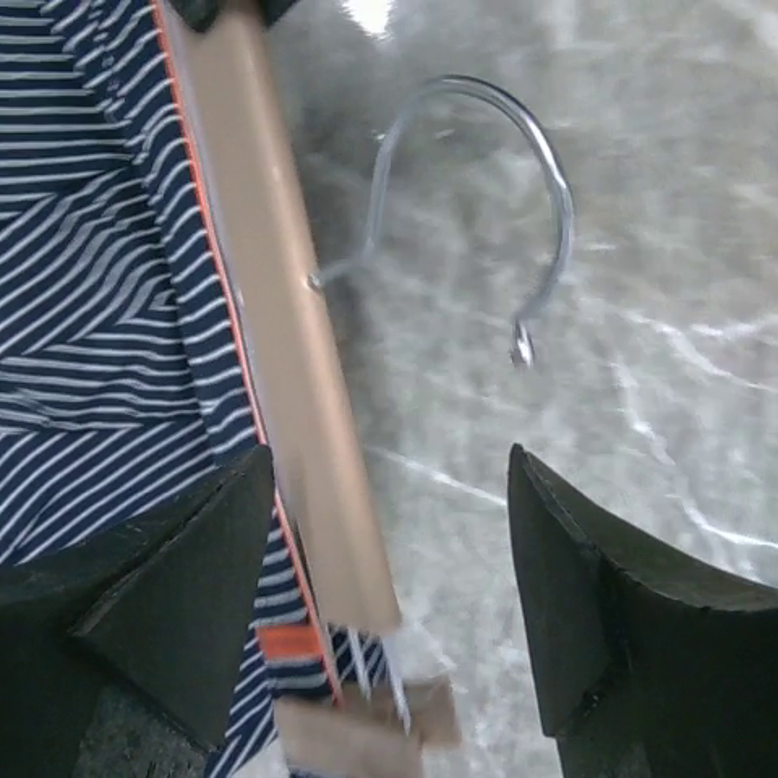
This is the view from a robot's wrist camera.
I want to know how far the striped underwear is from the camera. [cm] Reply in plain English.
I'd say 24.7 centimeters.

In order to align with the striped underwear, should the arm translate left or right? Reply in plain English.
Left, judging by the image.

